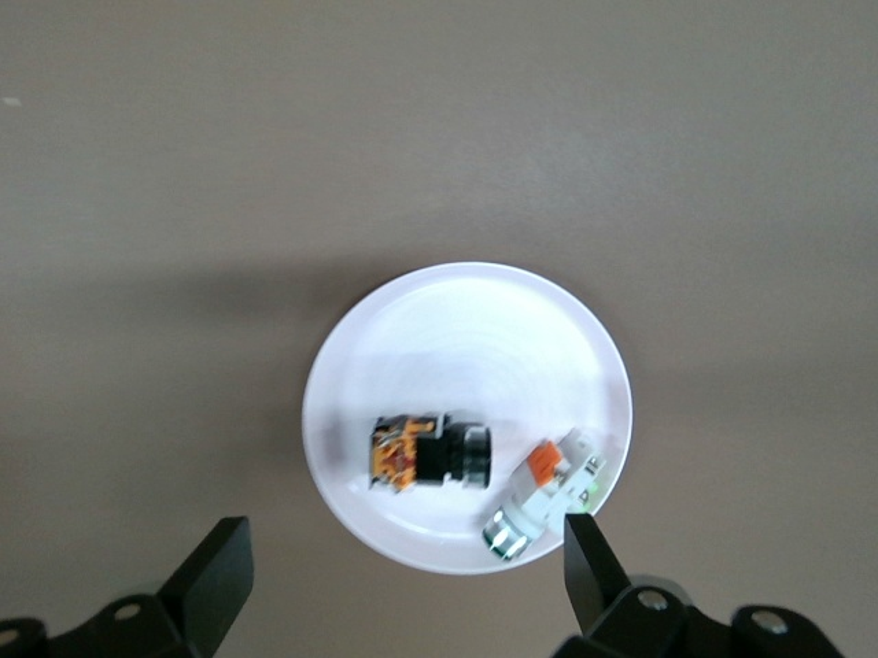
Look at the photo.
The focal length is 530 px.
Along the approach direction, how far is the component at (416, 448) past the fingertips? Still 0.123 m.
